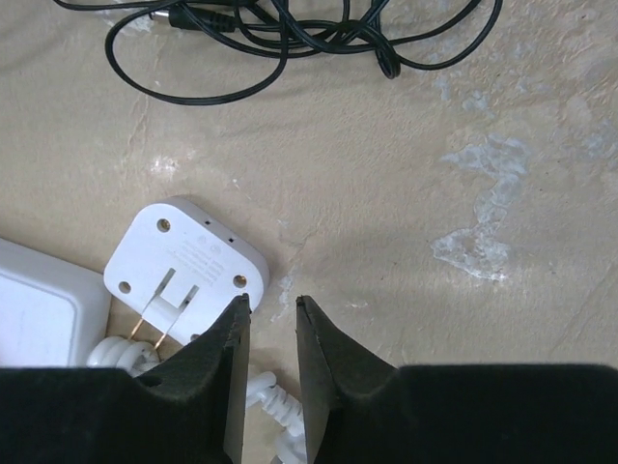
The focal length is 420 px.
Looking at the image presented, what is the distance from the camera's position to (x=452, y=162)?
17.3cm

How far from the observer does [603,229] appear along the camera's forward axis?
173 millimetres

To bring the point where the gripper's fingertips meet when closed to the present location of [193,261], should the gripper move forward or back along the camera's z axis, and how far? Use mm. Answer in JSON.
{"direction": "forward", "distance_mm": 28}

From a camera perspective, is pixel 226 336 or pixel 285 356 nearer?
pixel 226 336

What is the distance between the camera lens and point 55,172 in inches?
7.42

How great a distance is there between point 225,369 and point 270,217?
0.104 m

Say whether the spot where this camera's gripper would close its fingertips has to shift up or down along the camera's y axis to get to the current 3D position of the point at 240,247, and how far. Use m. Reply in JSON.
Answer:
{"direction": "up", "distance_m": 0.021}

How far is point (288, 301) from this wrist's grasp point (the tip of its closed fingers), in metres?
0.045

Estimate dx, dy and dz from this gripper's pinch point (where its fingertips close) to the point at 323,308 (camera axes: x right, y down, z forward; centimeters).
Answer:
(1.9, 0.7, 4.4)

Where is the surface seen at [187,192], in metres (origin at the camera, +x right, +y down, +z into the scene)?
(-0.055, -0.018, 0.185)

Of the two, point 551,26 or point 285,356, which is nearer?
point 551,26

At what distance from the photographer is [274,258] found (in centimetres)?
18.8

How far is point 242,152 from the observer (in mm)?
179

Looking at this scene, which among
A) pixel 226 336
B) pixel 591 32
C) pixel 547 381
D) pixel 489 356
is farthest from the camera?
pixel 489 356

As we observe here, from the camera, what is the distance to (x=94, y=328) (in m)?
0.184

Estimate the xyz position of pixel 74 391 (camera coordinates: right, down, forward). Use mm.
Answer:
(-19, 13, 32)

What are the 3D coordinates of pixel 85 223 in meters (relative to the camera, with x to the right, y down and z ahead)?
(-0.107, -0.004, 0.193)

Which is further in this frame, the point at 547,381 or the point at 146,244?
the point at 146,244

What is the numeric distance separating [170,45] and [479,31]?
122 mm

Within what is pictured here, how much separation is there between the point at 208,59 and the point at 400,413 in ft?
0.545

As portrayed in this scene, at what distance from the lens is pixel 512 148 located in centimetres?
17.0

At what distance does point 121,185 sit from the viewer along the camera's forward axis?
187mm

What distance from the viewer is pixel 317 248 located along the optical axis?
0.185m

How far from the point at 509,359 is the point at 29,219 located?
233 mm

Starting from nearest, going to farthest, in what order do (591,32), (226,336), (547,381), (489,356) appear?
(547,381) → (226,336) → (591,32) → (489,356)

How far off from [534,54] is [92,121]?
0.599 feet
